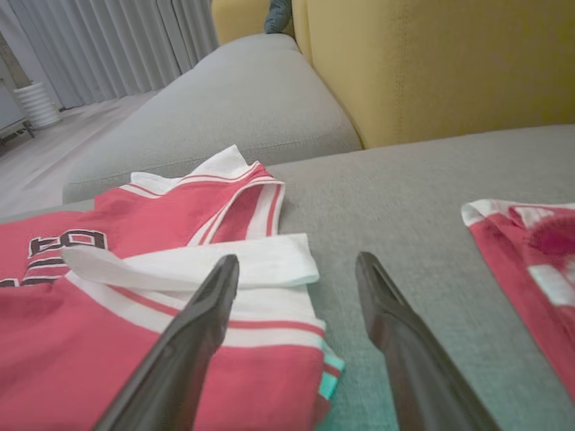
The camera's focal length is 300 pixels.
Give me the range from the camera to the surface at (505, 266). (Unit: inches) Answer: Roughly 5.9 inches
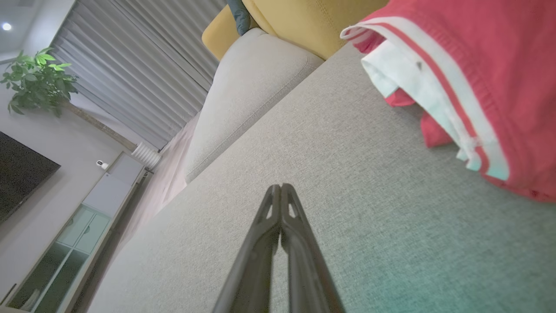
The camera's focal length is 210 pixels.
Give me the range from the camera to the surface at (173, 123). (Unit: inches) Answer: Roughly 150.3 inches
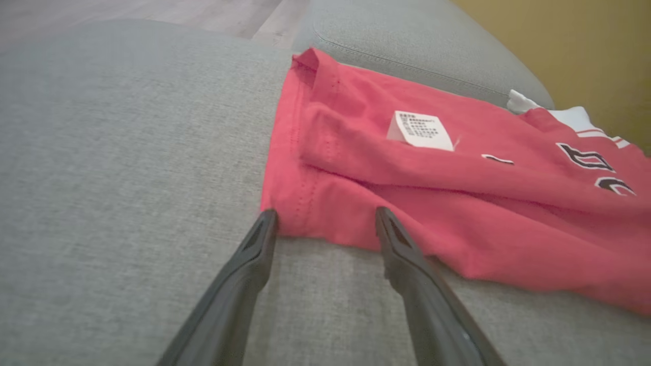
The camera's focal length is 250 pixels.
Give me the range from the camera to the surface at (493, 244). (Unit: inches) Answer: Roughly 4.3 inches
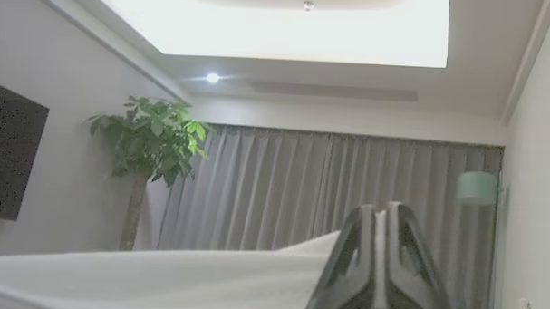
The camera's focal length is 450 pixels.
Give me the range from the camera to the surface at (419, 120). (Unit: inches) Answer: Roughly 152.4 inches
